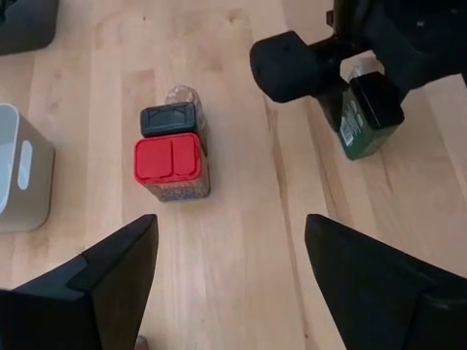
Operator: Could you tell me whether the red lid at (166, 155) would fit into a gap 11 centimetres wide? Write 1 for yes and 0 for no.
Robot: 1
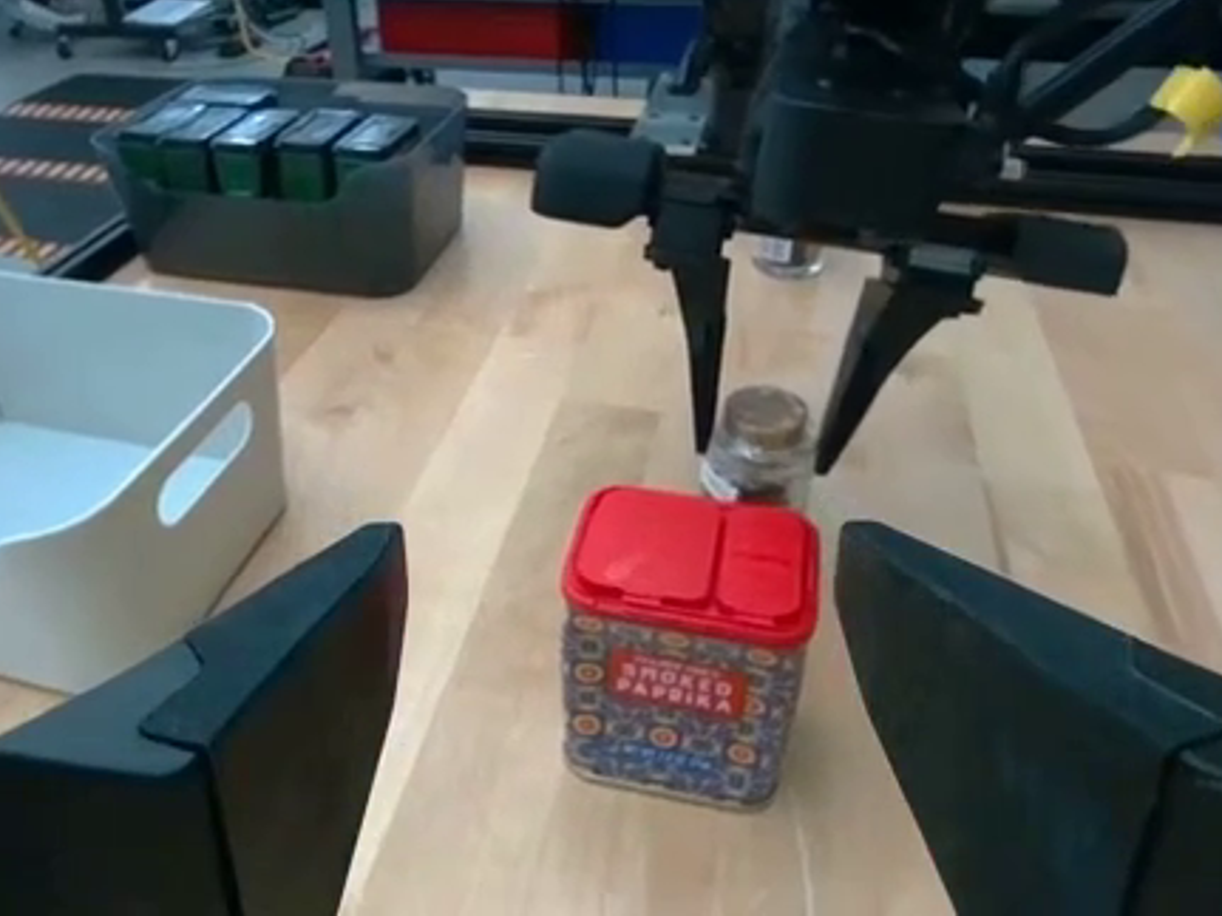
Operator: Could you tell me whether the red-lidded spice box at (687, 585) would fit into a gap 10 centimetres wide? Write 1 for yes and 0 for no.
Robot: 1
